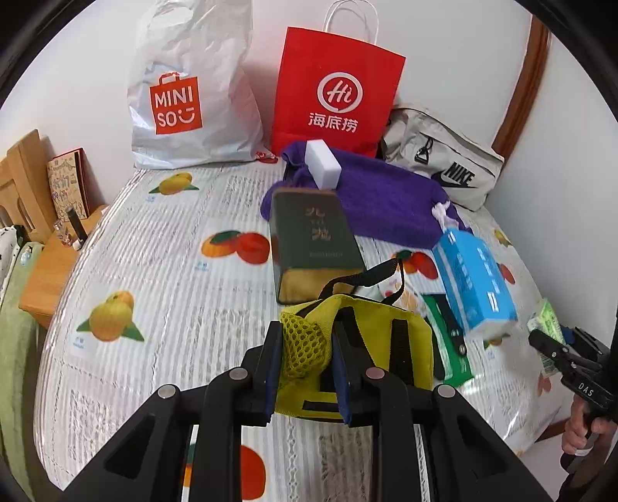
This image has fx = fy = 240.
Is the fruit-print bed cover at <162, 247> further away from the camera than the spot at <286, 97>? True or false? False
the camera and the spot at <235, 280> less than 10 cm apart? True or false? False
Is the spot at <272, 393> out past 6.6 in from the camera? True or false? False
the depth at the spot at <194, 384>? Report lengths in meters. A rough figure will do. 0.17 m
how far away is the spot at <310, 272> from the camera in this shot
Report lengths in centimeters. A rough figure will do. 20 cm
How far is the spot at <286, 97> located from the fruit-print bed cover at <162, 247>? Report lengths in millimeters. 333 mm
